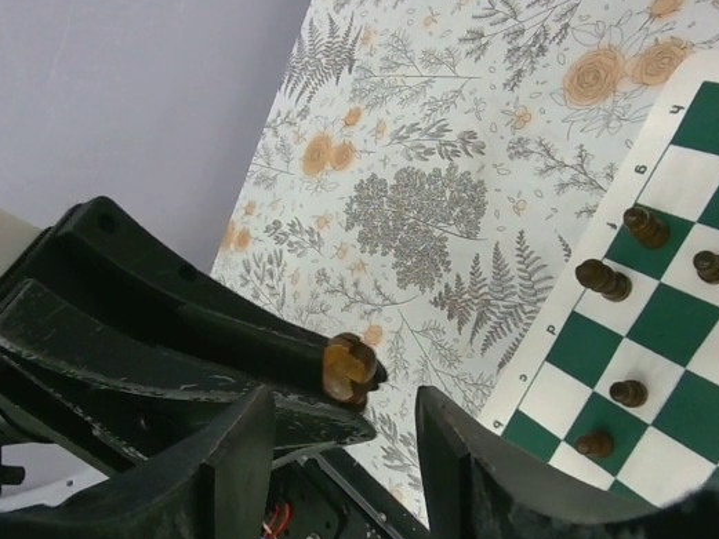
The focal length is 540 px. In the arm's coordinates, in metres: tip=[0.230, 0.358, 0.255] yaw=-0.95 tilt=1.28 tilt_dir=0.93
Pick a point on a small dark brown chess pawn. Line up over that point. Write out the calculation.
Small dark brown chess pawn: at (595, 445)
Spot straight below the gripper: (643, 440)
Offset right in the image ≈ -0.021 m
Offset up in the image ≈ -0.002 m
Image right, in the arm's axes = (cos(yaw), sin(yaw)) = (cos(-0.95), sin(-0.95)) = (0.582, -0.813)
Image up, in the arm's axes = (-sin(yaw), cos(yaw)) = (0.813, 0.582)
Move = offset right · image right + offset up · image up = -0.021 · (0.582, -0.813) + (-0.002) · (0.813, 0.582) = (-0.014, 0.016) m
New position = tip + move = (0.230, 0.358) + (-0.014, 0.016) = (0.216, 0.374) m
Distance to move = √((-0.014)² + 0.016²) = 0.021 m
Lined up to begin with (within 0.02 m)? 0.021 ≥ 0.02, so no
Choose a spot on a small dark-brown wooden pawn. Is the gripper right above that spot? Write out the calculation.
Small dark-brown wooden pawn: at (628, 393)
Spot straight below the gripper: (643, 440)
Offset right in the image ≈ 0.004 m
Offset up in the image ≈ 0.024 m
Image right, in the arm's axes = (cos(yaw), sin(yaw)) = (cos(-0.95), sin(-0.95)) = (0.582, -0.813)
Image up, in the arm's axes = (-sin(yaw), cos(yaw)) = (0.813, 0.582)
Move = offset right · image right + offset up · image up = 0.004 · (0.582, -0.813) + 0.024 · (0.813, 0.582) = (0.022, 0.011) m
New position = tip + move = (0.230, 0.358) + (0.022, 0.011) = (0.252, 0.369) m
Distance to move = √(0.022² + 0.011²) = 0.025 m
Lined up (within 0.02 m)? 0.025 ≥ 0.02, so no
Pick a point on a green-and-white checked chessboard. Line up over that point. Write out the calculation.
Green-and-white checked chessboard: at (703, 345)
Spot straight below the gripper: (643, 440)
Offset right in the image ≈ 0.039 m
Offset up in the image ≈ 0.049 m
Image right, in the arm's axes = (cos(yaw), sin(yaw)) = (cos(-0.95), sin(-0.95)) = (0.582, -0.813)
Image up, in the arm's axes = (-sin(yaw), cos(yaw)) = (0.813, 0.582)
Move = offset right · image right + offset up · image up = 0.039 · (0.582, -0.813) + 0.049 · (0.813, 0.582) = (0.063, -0.003) m
New position = tip + move = (0.230, 0.358) + (0.063, -0.003) = (0.293, 0.355) m
Distance to move = √(0.063² + (-0.003)²) = 0.063 m
Lined up to begin with (within 0.02 m)? 0.063 ≥ 0.02, so no
